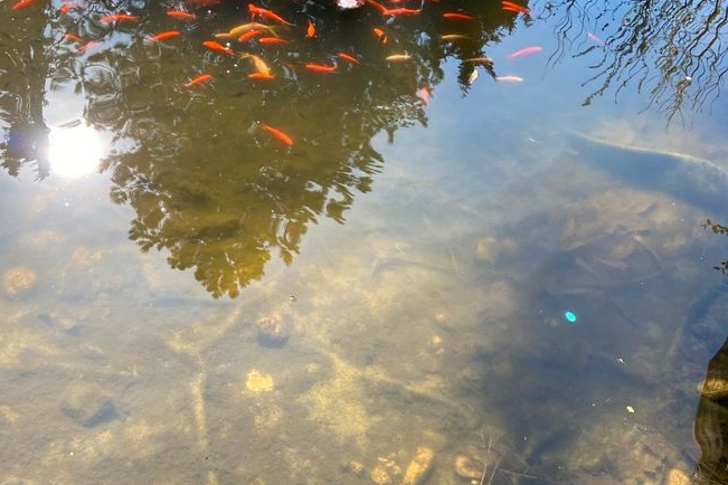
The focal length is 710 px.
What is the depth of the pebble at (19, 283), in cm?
300.4
